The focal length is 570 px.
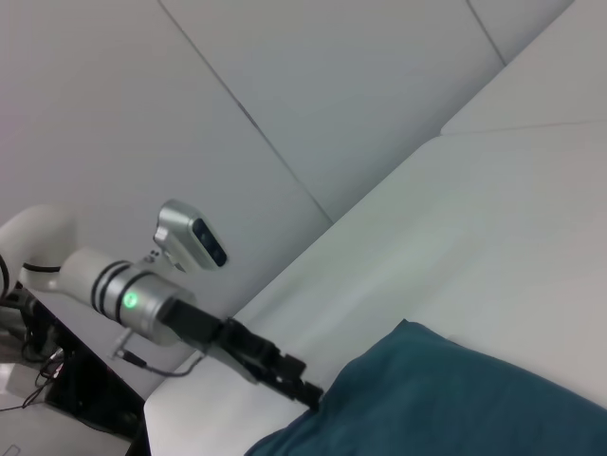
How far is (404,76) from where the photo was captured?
3.111ft

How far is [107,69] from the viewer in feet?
2.618

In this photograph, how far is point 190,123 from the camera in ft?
2.796

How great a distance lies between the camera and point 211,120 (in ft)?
2.833

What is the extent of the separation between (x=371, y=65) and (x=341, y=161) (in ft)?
0.522

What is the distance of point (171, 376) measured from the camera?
851mm

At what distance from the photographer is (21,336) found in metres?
1.882

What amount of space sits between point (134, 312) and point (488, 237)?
35.2cm

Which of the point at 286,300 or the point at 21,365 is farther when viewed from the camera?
the point at 21,365

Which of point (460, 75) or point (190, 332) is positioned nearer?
point (190, 332)

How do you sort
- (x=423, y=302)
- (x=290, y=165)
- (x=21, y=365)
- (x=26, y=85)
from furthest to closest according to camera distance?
(x=21, y=365), (x=290, y=165), (x=26, y=85), (x=423, y=302)

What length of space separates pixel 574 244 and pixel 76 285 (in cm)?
45.9

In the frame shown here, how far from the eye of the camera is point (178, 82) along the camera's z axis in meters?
0.836

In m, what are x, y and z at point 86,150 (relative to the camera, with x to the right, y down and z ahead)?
(-0.309, -0.111, 0.805)

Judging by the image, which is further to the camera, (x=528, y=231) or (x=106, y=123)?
(x=106, y=123)

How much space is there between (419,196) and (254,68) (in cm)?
31.9

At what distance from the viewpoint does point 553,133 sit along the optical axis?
2.183 feet

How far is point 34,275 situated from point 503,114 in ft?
2.060

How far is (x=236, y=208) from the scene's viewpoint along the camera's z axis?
2.946 ft

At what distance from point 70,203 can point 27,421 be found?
1.359 metres

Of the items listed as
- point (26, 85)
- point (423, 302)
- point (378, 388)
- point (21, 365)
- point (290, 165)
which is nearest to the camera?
point (378, 388)

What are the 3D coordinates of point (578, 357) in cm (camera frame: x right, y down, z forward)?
(17.8, 8.4, 38.4)

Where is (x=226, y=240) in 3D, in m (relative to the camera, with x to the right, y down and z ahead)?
(-0.129, 0.016, 0.899)
